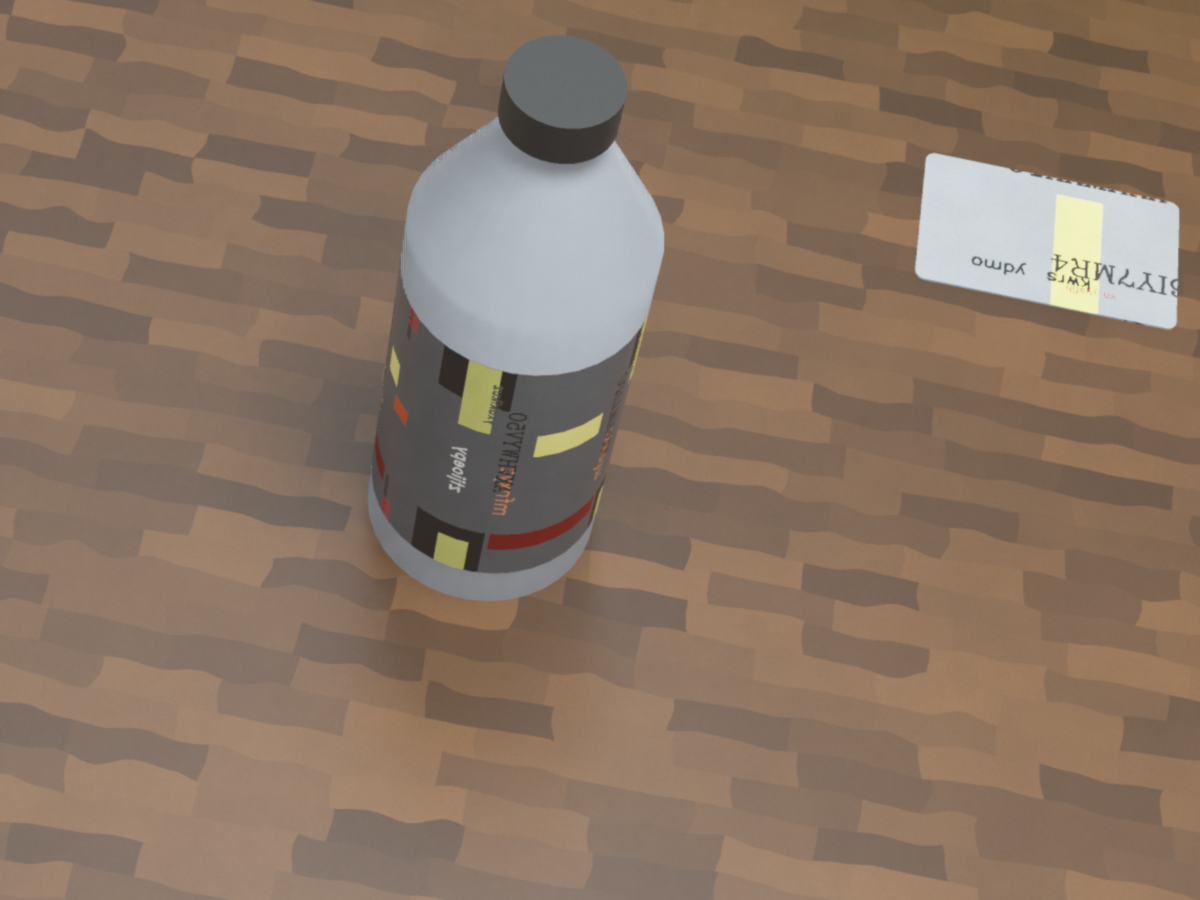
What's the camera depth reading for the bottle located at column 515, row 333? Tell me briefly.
Roughly 0.704 m from the viewpoint.
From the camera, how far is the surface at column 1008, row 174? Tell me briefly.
That's 0.931 m.
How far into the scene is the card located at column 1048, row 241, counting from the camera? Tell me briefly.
I'd estimate 0.916 m.
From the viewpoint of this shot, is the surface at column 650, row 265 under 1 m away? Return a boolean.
True
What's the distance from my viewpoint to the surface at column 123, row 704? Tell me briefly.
0.772 m, roughly.
